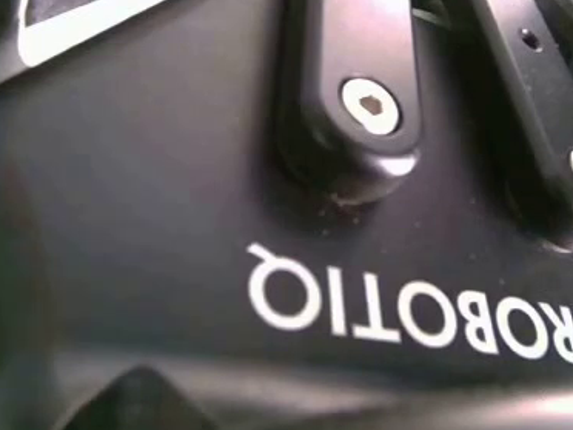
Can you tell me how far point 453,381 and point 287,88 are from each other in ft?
0.13

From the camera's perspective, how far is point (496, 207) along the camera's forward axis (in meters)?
0.08

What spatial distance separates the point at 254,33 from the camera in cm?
8.4

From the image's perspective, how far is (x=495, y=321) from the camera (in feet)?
0.24

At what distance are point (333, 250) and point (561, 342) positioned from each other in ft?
0.10

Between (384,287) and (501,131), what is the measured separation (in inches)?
1.40

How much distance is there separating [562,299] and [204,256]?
0.05 metres

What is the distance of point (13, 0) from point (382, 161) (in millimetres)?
47

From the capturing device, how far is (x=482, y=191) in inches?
3.31

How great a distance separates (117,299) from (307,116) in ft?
0.09

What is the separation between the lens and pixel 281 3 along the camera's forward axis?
89mm

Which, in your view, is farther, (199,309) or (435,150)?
(435,150)

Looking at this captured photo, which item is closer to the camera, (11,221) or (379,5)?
(11,221)

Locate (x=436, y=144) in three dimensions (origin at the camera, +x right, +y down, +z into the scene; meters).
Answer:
(0.022, -0.010, 0.086)

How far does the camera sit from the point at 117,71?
0.07 metres

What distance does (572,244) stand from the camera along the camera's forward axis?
82 mm

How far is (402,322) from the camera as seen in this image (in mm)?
68

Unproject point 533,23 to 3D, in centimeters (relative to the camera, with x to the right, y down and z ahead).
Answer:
(4.4, -3.4, 10.3)

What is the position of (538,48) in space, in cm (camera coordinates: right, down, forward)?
(4.3, -2.8, 9.9)

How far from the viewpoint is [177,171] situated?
0.221 feet
